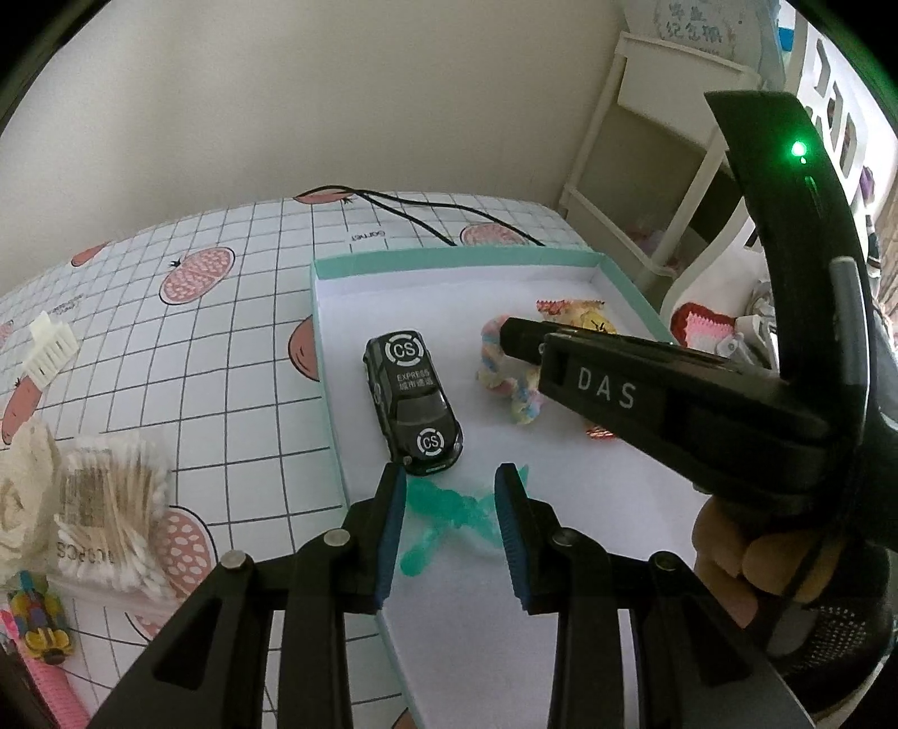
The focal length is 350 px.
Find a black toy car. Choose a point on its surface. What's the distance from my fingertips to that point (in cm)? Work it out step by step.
Where the fingertips would meet: at (446, 473), depth ~ 13.1 cm
Black toy car: at (422, 431), depth ~ 14.3 cm
Ahead = object depth - fingertip depth = 14.3 - 13.1 = 1.2 cm
Right of the fingertips ~ -1.0 cm
Down from the fingertips ~ -1.5 cm
Distance = sqrt(ahead**2 + right**2 + down**2) = sqrt(1.2**2 + (-1.0)**2 + (-1.5)**2) = 2.2 cm
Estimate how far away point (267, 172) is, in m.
0.308
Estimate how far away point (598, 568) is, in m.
0.062
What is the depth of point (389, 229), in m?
0.272
